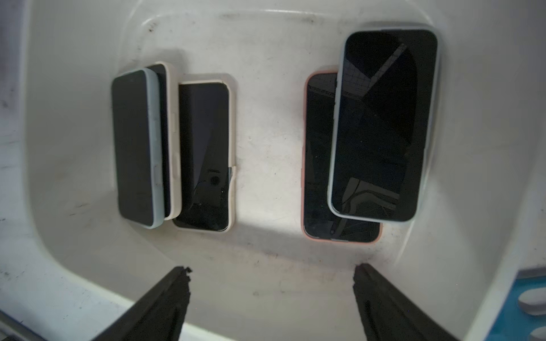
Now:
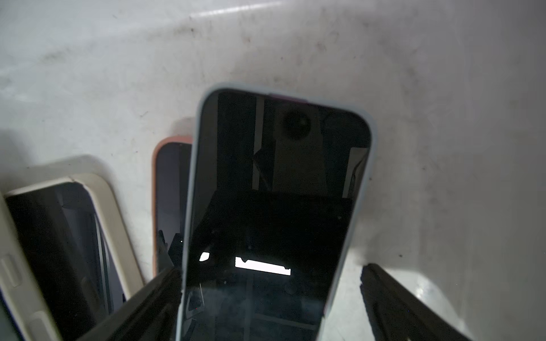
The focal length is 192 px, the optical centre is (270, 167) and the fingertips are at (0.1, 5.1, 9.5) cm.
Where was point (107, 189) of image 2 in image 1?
[233, 95]
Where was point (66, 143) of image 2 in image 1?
[215, 64]
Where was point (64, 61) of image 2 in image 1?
[233, 20]
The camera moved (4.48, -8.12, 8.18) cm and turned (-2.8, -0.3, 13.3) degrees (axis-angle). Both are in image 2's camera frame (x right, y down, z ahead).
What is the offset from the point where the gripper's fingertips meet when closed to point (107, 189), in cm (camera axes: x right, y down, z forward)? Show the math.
Same point in image 1: (233, 95)
Lens distortion: small
With the camera's turn undone = (233, 95) rotated by (2.8, 0.3, -13.3) degrees = (216, 95)
Parallax in x = 216 − 107 = 109 px
Pixels from centre = 216 − 270 = -54 px
Depth = (focal length × move right − pixels from centre × move ahead) ÷ parallax = (192 × 4.48 − (-54) × 8.18) ÷ 109 = (860.16 − (-441.72)) ÷ 109 = 1301.88 ÷ 109 = 11.9 cm
Right of the camera = (x − centre x) × depth ÷ focal length = (107 − 270) × 11.9 ÷ 192 = -10.1 cm
Down from the camera = (y − centre y) × depth ÷ focal length = (189 − 167) × 11.9 ÷ 192 = 1.4 cm
From the fingertips = (right, down, depth) − fingertips = (-10.1, 1.4, 11.9) − (0.1, 5.1, 9.5) = (-10.2, -3.7, 2.4) cm
Is that point where the fingertips would close? no
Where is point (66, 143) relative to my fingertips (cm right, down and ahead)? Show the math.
Same point in image 1: (215, 64)
Lens distortion: small
With the camera's turn undone = (215, 64) rotated by (2.8, 0.3, -13.3) degrees = (191, 68)
Parallax in x = 191 − 66 = 125 px
Pixels from centre = 191 − 270 = -79 px
Depth = (focal length × move right − pixels from centre × move ahead) ÷ parallax = (192 × 4.48 − (-79) × 8.18) ÷ 125 = (860.16 − (-646.22)) ÷ 125 = 1506.38 ÷ 125 = 12.1 cm
Right of the camera = (x − centre x) × depth ÷ focal length = (66 − 270) × 12.1 ÷ 192 = -12.9 cm
Down from the camera = (y − centre y) × depth ÷ focal length = (143 − 167) × 12.1 ÷ 192 = -1.5 cm
From the fingertips = (right, down, depth) − fingertips = (-12.9, -1.5, 12.1) − (0.1, 5.1, 9.5) = (-13.0, -6.6, 2.6) cm
Is that point where the fingertips would close? no
